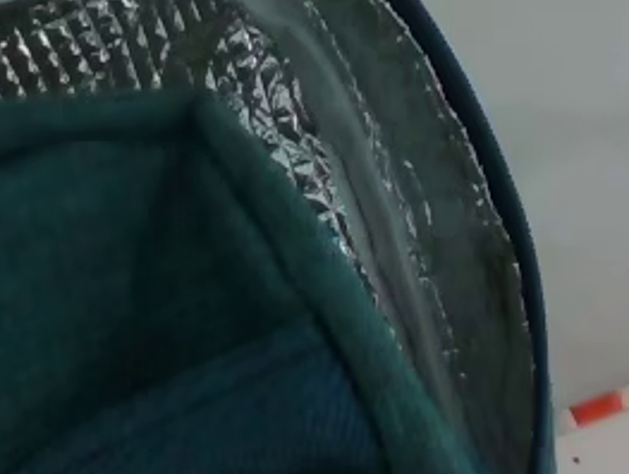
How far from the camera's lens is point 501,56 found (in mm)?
1455

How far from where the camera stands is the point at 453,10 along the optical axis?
145.2cm

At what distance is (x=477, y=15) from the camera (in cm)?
145.0

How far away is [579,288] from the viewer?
1.50 metres

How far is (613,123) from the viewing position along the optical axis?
145.7 centimetres

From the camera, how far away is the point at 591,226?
4.861ft

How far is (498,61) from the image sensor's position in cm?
145.5
